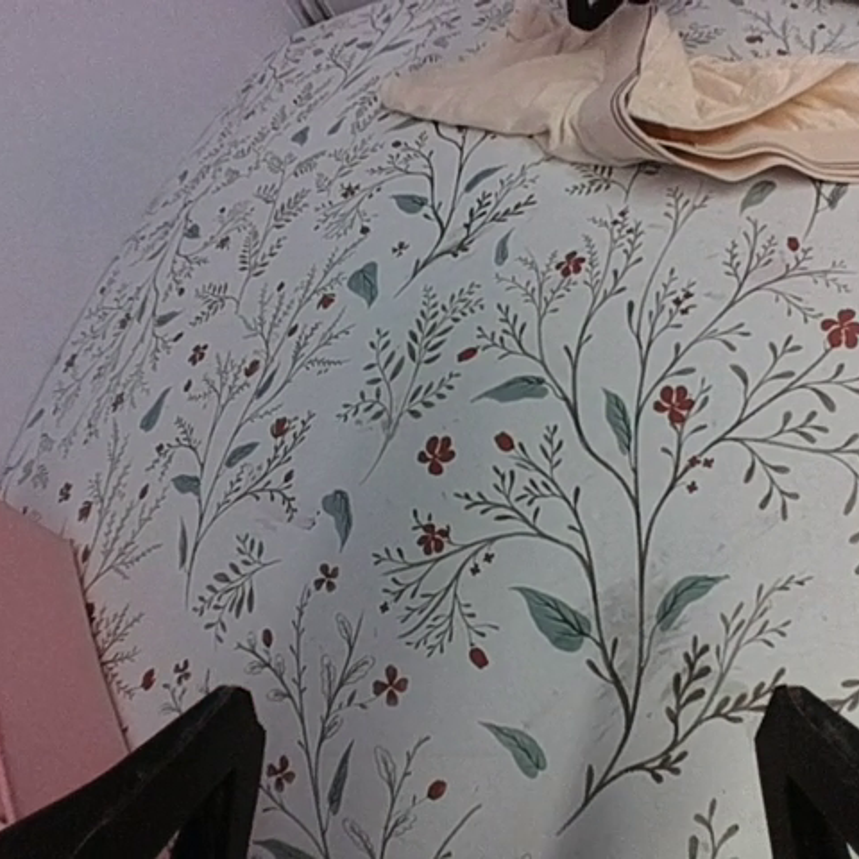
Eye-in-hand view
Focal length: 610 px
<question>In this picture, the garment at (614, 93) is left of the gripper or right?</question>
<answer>right</answer>
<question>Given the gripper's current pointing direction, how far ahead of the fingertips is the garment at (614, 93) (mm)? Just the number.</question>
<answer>249</answer>
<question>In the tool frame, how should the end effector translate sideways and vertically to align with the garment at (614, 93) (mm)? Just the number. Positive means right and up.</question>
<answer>51, 117</answer>
